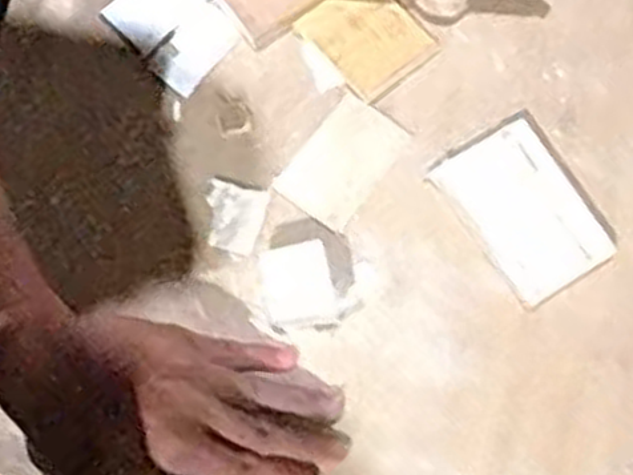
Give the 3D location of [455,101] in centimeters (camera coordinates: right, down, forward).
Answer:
(8.5, -8.3, 61.8)

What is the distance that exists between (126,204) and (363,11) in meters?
0.190

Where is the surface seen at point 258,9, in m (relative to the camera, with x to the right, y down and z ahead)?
(-0.036, -0.141, 0.624)

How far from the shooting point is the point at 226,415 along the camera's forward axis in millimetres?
538

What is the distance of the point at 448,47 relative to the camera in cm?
63.1

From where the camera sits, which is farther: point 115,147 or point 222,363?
point 115,147

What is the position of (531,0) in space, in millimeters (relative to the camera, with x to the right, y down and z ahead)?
(134, -148, 628)

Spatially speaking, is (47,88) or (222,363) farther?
(47,88)

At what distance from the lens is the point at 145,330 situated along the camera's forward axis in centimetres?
53.3

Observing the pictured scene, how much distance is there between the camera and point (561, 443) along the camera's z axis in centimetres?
56.9

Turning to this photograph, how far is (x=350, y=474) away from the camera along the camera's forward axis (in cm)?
57.2

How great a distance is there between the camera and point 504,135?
60.8cm

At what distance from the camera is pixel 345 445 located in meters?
0.572

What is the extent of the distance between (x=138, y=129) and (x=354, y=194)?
137 millimetres

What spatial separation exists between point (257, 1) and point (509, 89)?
166 mm

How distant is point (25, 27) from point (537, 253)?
1.130ft

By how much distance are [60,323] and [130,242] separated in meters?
0.095

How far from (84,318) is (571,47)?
0.339m

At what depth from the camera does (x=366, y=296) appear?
1.946 feet

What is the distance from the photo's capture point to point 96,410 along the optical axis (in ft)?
1.687
